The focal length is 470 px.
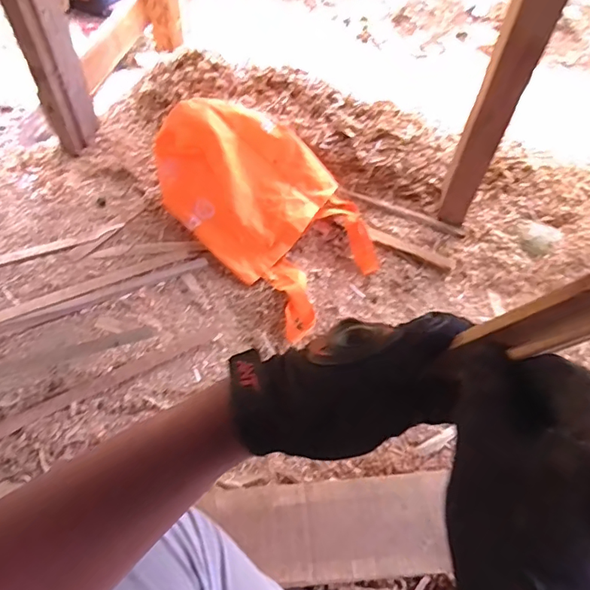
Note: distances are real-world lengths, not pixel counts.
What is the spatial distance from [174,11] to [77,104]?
0.45m

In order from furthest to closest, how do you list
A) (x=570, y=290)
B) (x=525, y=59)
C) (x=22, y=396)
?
1. (x=22, y=396)
2. (x=525, y=59)
3. (x=570, y=290)

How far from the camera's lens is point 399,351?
0.29 meters

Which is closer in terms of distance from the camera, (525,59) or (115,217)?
(525,59)

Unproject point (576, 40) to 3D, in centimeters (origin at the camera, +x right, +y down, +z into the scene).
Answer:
(135.9, -123.1, 228.4)

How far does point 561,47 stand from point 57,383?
8.665ft

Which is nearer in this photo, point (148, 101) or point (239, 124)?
point (239, 124)

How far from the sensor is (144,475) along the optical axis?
0.992ft

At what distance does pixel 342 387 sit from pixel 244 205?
2.171ft

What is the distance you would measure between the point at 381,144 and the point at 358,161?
5.9 cm

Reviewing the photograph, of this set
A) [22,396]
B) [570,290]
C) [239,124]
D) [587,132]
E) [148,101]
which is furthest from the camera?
[587,132]

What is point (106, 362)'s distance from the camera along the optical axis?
80.3cm

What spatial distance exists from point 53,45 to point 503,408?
1.01 meters

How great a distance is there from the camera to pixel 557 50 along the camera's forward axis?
2.30 m

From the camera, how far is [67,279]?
0.91 metres

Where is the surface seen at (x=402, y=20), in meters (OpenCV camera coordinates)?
(0.518, -1.325, 2.284)

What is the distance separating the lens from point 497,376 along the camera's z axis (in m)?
0.26

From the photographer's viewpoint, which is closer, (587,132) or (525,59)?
(525,59)

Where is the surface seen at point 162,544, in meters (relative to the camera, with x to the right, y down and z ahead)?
(-0.134, 0.252, 0.477)

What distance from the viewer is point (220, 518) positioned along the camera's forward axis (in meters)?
0.61

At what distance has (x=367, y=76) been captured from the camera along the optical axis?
212.2 cm

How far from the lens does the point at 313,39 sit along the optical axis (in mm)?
2138

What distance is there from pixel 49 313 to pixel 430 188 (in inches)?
30.55
